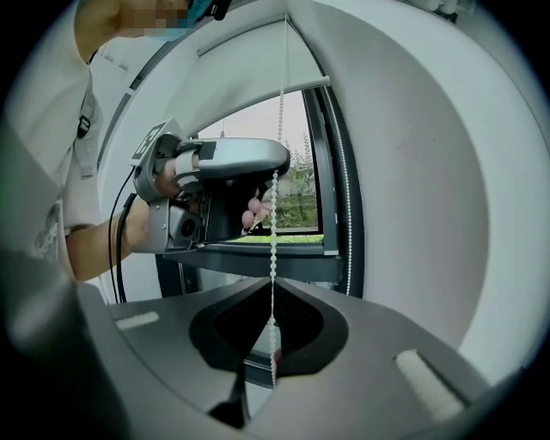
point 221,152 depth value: 10.0 cm
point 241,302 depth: 6.7 cm
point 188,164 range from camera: 10.3 cm
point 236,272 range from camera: 36.7 cm
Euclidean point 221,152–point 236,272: 35.8 cm
